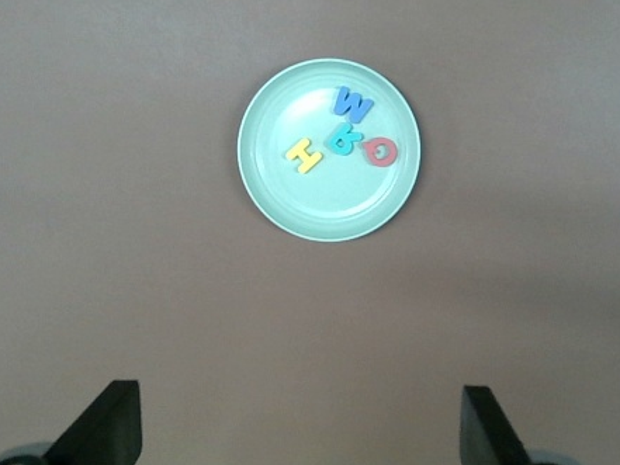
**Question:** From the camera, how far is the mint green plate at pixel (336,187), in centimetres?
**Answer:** about 62.0 centimetres

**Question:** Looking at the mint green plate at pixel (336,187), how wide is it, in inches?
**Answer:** about 7.8 inches

